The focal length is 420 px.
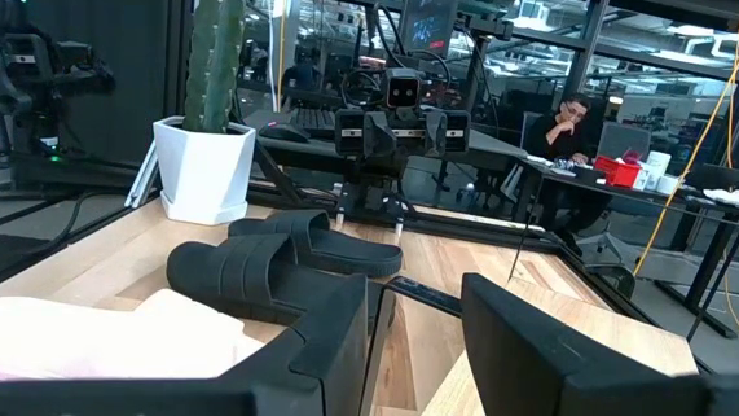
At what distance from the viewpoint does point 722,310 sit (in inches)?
128.11

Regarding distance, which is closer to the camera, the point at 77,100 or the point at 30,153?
the point at 30,153

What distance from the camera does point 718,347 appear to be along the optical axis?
266.1cm

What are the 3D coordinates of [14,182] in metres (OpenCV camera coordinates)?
(-0.581, -0.042, 0.697)

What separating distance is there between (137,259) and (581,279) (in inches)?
26.46

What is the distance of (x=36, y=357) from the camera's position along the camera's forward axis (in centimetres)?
29.6

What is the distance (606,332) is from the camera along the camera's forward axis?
0.436m

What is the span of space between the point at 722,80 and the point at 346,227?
4.720 m

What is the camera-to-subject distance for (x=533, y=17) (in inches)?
154.52

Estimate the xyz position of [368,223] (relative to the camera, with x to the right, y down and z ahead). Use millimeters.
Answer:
(-2, 29, 772)

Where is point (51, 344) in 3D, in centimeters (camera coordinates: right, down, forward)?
(-23.5, 10.0, 30.9)

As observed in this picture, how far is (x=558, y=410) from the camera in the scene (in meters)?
0.058

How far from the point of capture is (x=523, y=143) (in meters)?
3.531

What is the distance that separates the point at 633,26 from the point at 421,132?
170.60 inches

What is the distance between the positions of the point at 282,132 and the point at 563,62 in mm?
3777

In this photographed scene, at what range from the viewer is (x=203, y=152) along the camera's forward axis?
1.955 ft

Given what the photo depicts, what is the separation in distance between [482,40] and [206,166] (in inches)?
43.62

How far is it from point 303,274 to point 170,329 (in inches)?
6.61

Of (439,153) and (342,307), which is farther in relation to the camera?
(439,153)

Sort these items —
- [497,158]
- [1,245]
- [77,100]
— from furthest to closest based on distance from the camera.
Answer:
[497,158] > [77,100] > [1,245]

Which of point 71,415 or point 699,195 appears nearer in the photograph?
point 71,415

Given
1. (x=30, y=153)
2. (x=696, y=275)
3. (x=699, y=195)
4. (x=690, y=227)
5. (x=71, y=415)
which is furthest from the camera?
(x=690, y=227)

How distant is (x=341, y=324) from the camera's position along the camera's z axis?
0.246ft
